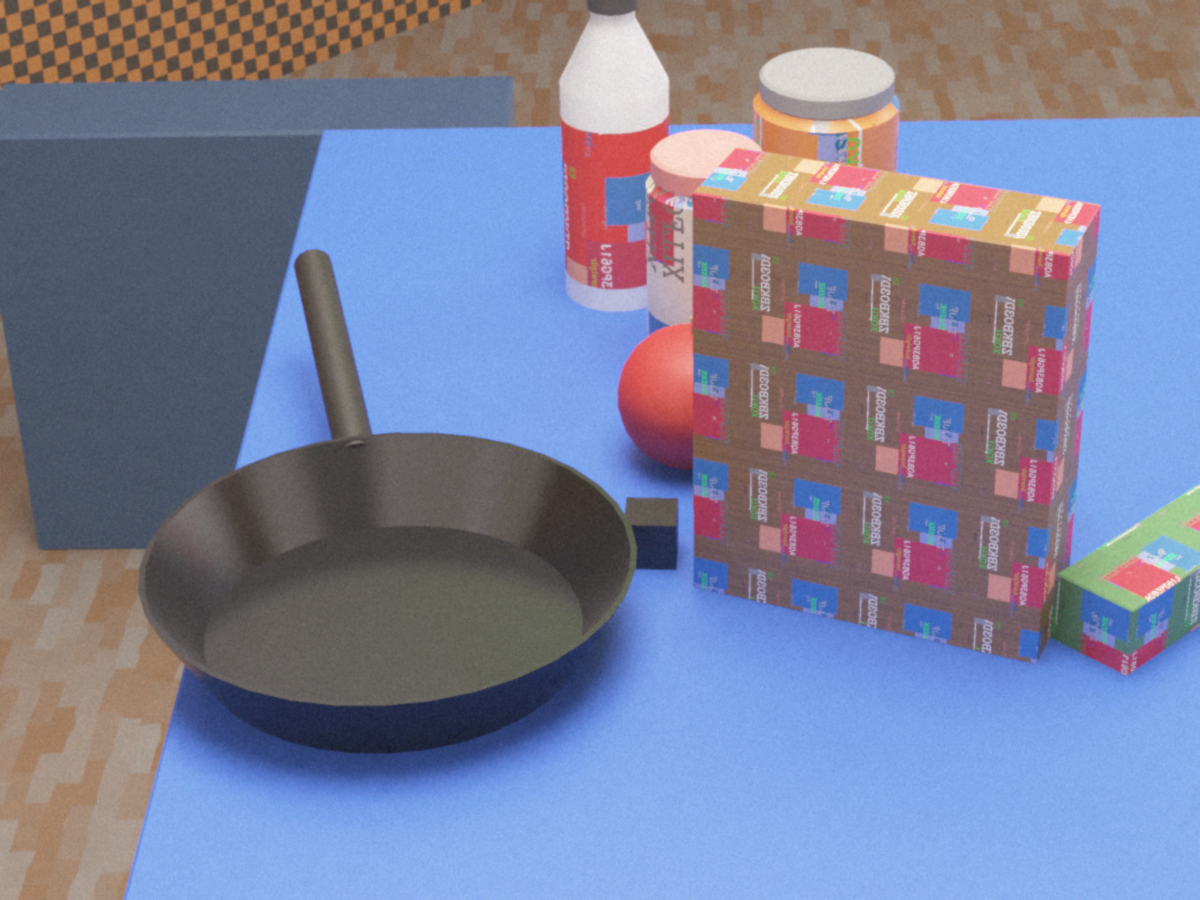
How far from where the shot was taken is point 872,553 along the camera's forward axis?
122.9 cm

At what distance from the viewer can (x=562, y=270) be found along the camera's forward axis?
159.2cm

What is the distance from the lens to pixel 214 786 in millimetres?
1155

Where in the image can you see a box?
(888, 396)

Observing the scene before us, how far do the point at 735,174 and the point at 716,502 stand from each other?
0.167 m

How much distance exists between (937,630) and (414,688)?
0.254 m

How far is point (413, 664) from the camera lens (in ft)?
4.022

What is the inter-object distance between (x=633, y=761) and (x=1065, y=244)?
0.992 ft

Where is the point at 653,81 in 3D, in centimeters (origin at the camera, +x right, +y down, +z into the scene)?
(3.1, -21.4, 148.3)

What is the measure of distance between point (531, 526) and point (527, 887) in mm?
265

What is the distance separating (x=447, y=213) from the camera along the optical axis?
166.7cm

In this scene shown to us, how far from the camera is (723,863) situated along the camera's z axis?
3.613ft

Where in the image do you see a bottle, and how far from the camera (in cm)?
(609, 156), 149.1 cm

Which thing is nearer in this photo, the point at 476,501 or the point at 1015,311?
the point at 1015,311

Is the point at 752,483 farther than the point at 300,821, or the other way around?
the point at 752,483

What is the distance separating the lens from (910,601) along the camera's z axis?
4.047 ft

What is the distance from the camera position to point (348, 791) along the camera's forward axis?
1150mm

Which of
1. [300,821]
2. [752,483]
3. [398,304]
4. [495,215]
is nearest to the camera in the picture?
[300,821]

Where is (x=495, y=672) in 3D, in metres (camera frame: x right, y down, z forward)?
(-0.050, 0.106, 1.219)
